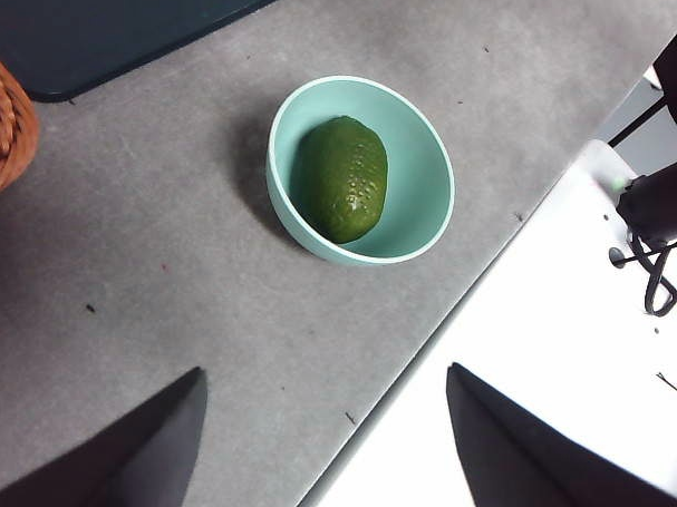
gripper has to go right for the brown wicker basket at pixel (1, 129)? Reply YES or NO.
NO
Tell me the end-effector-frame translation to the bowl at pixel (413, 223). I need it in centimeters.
5.4 right / 2.2 down / 20.9 forward
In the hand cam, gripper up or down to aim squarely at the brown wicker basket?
up
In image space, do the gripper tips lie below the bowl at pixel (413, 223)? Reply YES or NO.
YES
